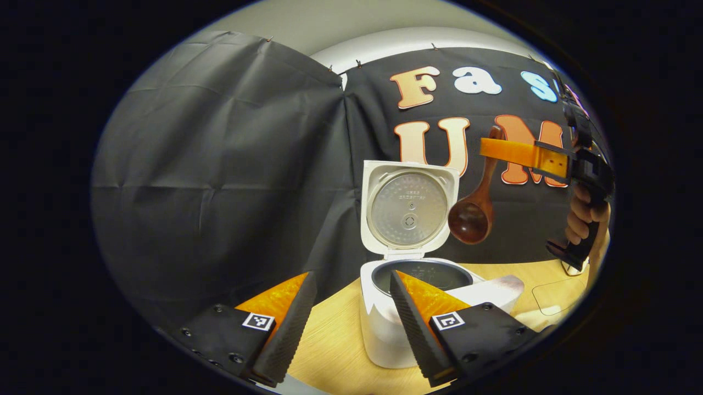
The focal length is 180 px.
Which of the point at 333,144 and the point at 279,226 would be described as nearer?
the point at 279,226

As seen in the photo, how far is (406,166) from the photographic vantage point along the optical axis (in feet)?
1.218

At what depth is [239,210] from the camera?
19.68 inches

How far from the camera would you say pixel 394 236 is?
410mm

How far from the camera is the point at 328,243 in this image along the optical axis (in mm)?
788

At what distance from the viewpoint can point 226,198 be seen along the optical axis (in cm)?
46.1

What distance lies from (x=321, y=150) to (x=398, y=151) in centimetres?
38.2

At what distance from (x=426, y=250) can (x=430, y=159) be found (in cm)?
46.8

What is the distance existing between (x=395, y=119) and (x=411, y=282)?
906 mm

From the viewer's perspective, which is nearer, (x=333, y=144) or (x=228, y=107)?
(x=228, y=107)

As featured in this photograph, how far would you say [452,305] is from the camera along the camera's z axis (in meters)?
0.075

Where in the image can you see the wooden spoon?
(471, 219)

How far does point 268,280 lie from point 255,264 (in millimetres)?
102

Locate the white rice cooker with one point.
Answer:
(384,329)

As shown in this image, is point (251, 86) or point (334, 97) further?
point (334, 97)

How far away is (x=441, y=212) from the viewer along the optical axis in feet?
1.299

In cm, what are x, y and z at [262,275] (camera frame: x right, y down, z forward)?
(-34.5, 33.5, 56.2)

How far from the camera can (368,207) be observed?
39.1 centimetres

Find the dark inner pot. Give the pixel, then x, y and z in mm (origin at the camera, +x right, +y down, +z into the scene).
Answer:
(434, 272), at (203, 203, 361)

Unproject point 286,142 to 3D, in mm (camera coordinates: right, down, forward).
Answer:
(-268, -271, 660)
